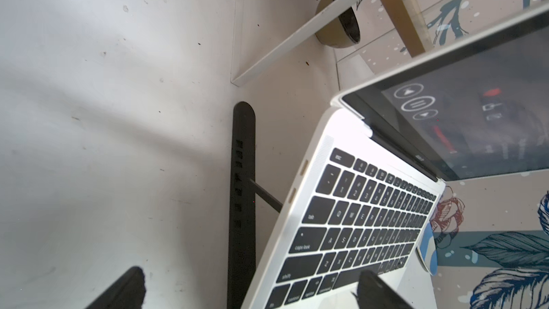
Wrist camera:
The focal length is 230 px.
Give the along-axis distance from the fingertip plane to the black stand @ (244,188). 12.0 cm
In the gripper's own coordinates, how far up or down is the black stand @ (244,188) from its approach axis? down by 4.6 cm
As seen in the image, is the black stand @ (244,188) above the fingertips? yes
